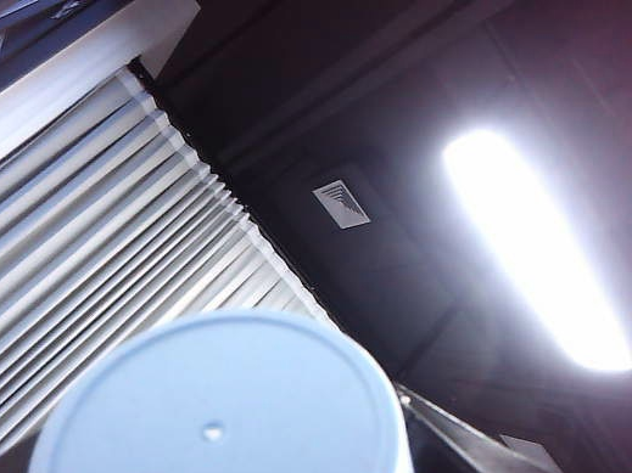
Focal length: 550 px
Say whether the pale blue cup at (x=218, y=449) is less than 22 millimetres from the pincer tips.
no
